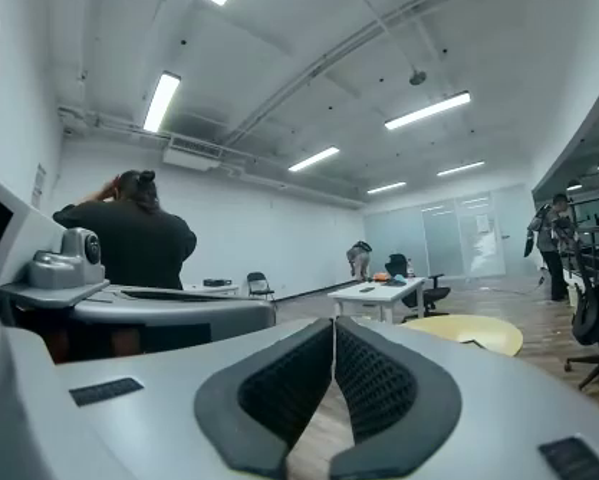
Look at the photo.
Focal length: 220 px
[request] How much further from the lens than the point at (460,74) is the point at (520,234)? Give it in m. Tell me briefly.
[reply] Depth difference is 1.74 m.
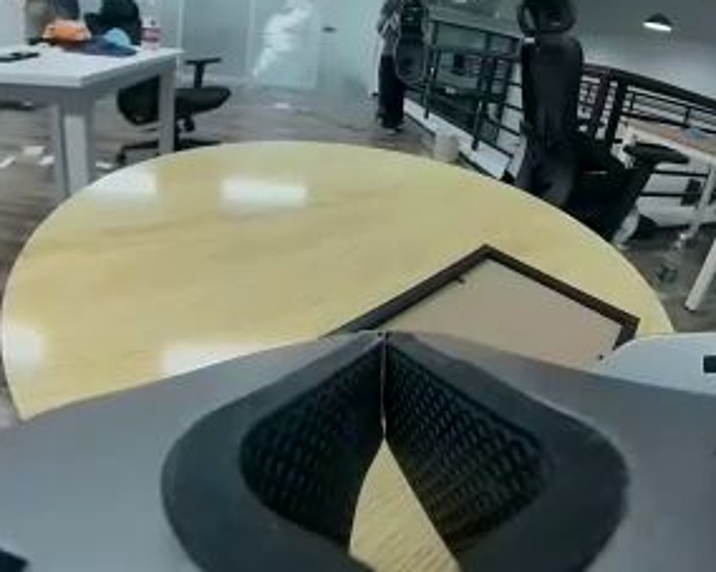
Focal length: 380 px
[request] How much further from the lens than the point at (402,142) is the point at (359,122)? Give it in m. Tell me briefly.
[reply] Depth difference is 0.53 m.
